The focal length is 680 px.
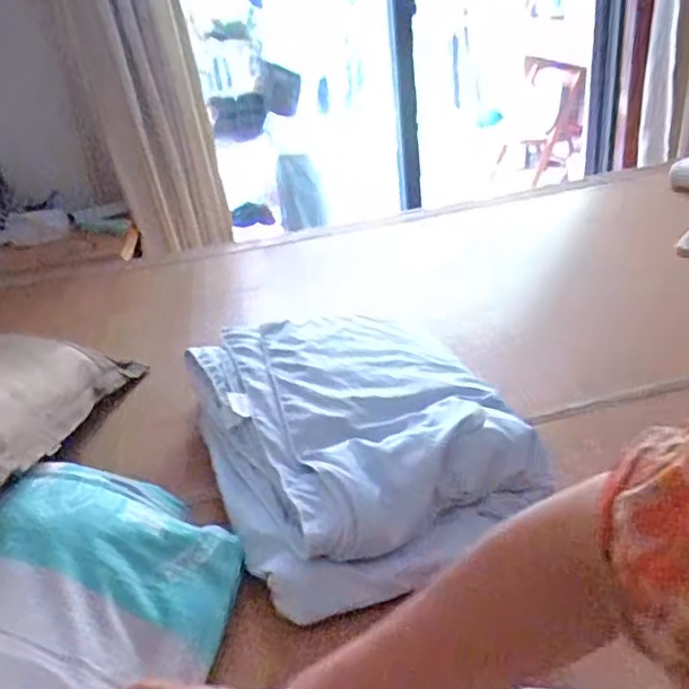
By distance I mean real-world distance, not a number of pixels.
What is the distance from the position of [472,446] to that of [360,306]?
48.98 inches

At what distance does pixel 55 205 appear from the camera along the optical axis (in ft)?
5.905

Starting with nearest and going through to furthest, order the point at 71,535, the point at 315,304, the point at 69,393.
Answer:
the point at 71,535 < the point at 69,393 < the point at 315,304

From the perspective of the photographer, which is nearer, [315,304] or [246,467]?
[246,467]

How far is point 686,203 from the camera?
1.573m

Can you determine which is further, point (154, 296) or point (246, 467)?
point (154, 296)

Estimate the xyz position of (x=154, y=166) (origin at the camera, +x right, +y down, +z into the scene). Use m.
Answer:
(-0.505, -0.472, 1.806)

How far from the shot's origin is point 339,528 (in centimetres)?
67.8

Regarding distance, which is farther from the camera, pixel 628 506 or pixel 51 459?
pixel 51 459

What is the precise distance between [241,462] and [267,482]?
0.053 meters

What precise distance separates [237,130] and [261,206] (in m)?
0.287

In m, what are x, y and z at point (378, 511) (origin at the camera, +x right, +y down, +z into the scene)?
(0.035, 0.169, 0.692)

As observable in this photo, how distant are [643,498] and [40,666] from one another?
1.604 ft

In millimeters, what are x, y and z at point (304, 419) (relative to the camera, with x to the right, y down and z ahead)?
(-46, 87, 788)

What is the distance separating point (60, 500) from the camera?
2.248 feet

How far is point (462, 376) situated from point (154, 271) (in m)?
0.980

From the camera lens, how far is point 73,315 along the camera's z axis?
5.409 feet

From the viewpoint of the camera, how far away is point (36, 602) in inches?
23.12

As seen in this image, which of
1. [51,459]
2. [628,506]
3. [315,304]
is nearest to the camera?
[628,506]

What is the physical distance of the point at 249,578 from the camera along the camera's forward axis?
714 mm

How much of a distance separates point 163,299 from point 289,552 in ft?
3.534

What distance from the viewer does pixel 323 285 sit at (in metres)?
1.791

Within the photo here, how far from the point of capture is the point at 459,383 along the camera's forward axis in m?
0.847
